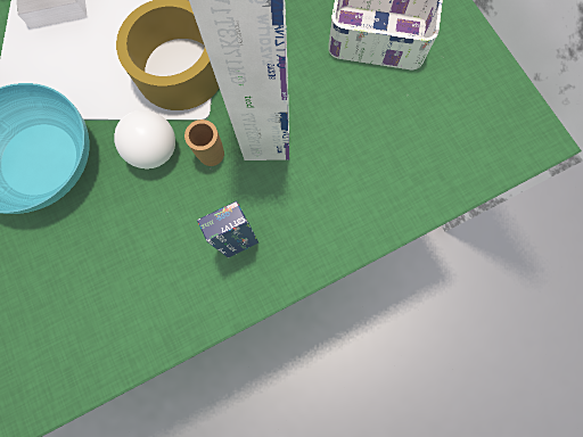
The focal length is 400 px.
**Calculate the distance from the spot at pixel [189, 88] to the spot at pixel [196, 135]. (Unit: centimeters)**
5

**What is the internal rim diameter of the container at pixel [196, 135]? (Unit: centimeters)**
2

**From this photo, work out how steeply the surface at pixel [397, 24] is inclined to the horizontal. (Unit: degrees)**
0

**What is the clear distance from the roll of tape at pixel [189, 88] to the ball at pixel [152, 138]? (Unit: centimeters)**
2

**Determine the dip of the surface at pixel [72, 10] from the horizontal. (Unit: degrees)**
90

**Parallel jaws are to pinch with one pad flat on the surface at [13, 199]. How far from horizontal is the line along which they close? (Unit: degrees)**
52

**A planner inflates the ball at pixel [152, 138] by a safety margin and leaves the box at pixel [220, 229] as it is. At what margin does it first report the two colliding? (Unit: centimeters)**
9

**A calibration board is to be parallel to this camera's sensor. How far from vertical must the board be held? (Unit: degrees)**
77

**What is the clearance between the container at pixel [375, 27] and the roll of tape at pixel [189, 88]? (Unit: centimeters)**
11

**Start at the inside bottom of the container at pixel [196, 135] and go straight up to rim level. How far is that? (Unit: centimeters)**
4

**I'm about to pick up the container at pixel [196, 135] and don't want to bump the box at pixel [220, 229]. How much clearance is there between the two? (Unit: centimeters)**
7

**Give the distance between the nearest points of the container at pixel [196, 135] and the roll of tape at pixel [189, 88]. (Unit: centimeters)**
4

